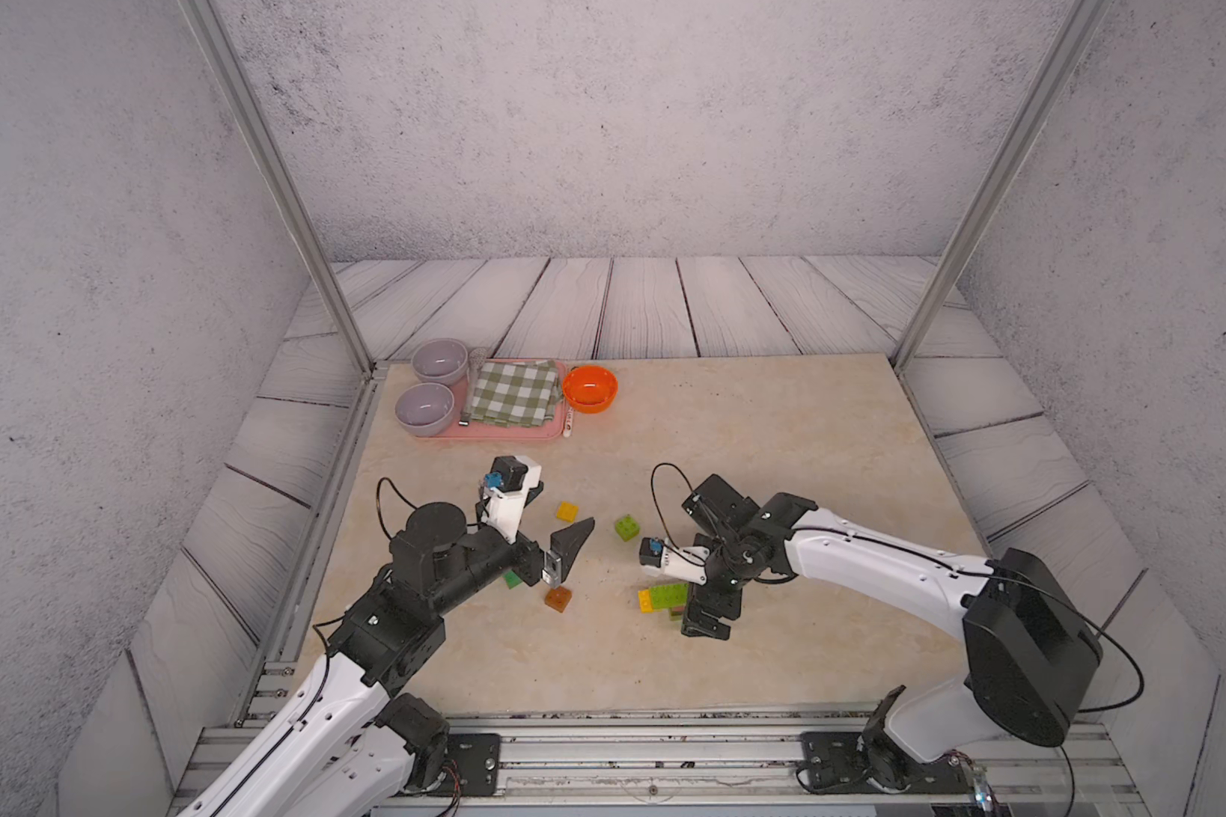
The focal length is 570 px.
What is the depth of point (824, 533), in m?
0.573
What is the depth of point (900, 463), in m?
1.071
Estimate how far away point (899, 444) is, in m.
1.098
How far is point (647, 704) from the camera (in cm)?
79.9
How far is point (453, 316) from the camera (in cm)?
119.0
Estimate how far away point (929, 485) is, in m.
1.044
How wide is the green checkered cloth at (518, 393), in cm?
18.0
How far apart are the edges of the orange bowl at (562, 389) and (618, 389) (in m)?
0.114
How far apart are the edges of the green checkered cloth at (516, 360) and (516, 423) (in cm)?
14.9
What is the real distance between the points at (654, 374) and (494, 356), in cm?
36.1
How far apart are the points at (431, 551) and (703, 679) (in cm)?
49.7
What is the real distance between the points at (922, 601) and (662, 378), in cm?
77.3
